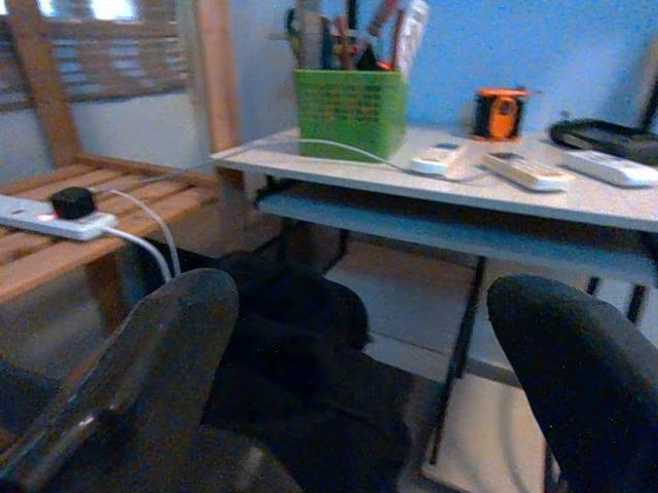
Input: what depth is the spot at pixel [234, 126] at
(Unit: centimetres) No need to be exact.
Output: Around 68 cm.
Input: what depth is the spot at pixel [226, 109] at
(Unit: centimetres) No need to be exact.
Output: Around 65 cm.
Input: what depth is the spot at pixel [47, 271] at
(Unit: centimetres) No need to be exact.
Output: Around 49 cm.
